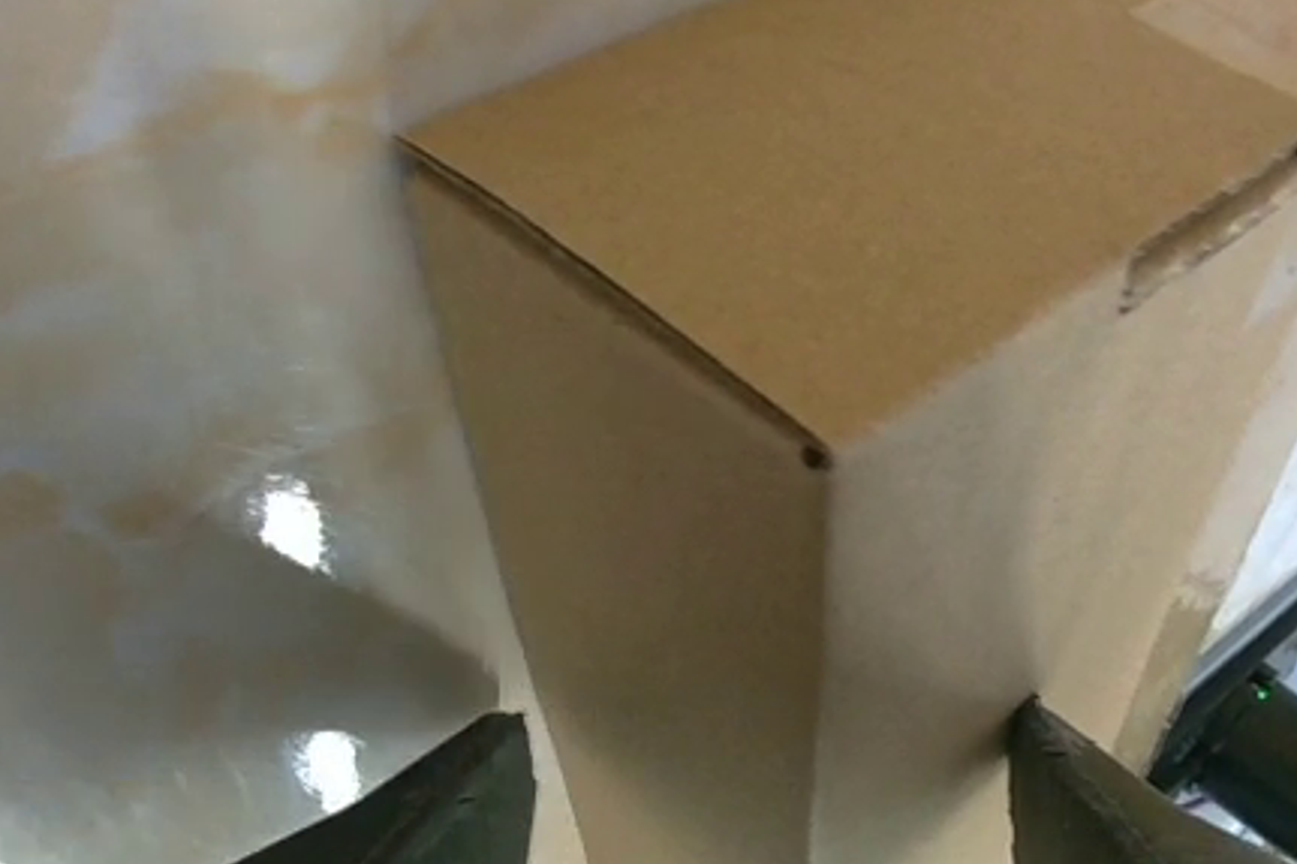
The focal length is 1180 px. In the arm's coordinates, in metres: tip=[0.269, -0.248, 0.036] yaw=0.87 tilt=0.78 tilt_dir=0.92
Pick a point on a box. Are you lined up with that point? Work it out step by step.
Box: at (883, 377)
Where the gripper would land if lowered vertically: (763, 740)
Gap right in the picture ~ -0.011 m (as if seen from straight overhead; perspective puts the point's pixel right of the landing spot)
Gap up in the picture ~ 0.075 m
Picture right, in the arm's axes = (cos(yaw), sin(yaw)) = (cos(0.87), sin(0.87)) = (0.645, 0.764)
Picture up, in the arm's axes = (-sin(yaw), cos(yaw)) = (-0.764, 0.645)
Move = gap right * picture right + gap up * picture up = -0.011 * (0.645, 0.764) + 0.075 * (-0.764, 0.645) = (-0.064, 0.040) m
Target = tip + move = (0.269, -0.248) + (-0.064, 0.040) = (0.205, -0.208) m
Distance to move = sqrt((-0.064)**2 + 0.040**2) = 0.075 m
Lined up (within 0.02 m)? 0.075 >= 0.02, so no
